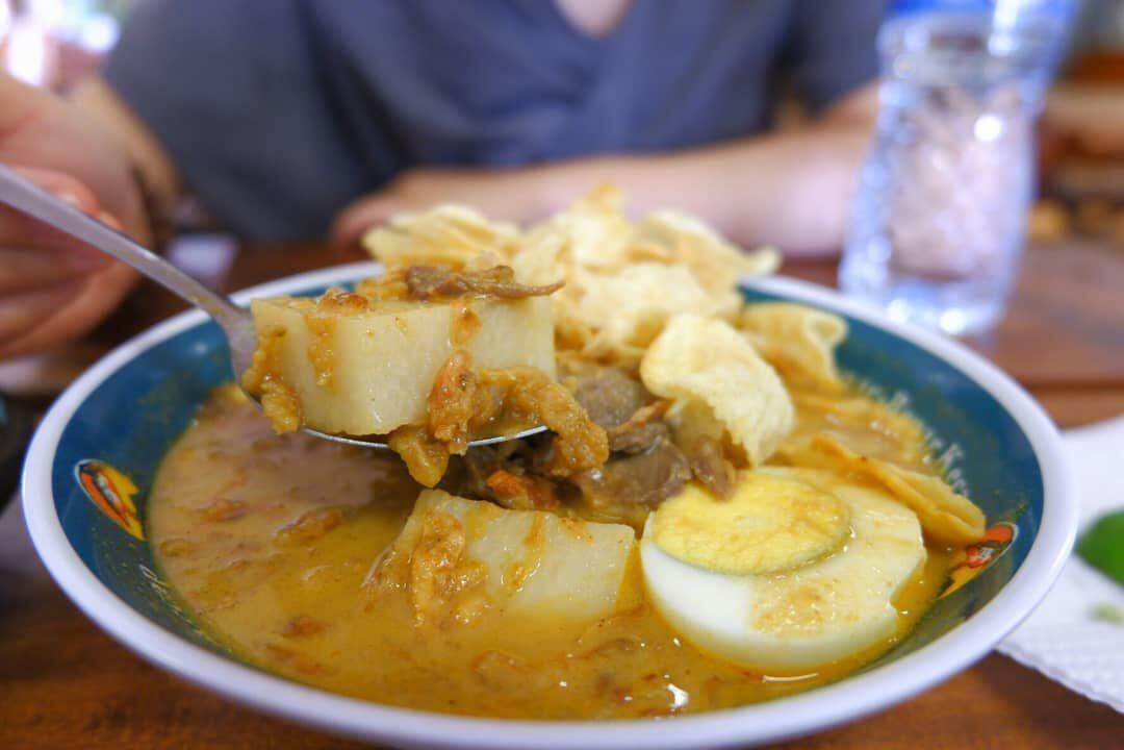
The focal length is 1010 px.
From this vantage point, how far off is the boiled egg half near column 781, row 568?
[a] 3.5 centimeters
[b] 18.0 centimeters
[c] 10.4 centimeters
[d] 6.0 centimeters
b
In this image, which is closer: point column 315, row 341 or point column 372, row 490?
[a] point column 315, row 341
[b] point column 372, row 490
a
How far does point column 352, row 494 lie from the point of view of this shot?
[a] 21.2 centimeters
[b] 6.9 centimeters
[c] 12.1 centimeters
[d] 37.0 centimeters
a
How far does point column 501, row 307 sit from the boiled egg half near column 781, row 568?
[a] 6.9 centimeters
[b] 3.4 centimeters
a
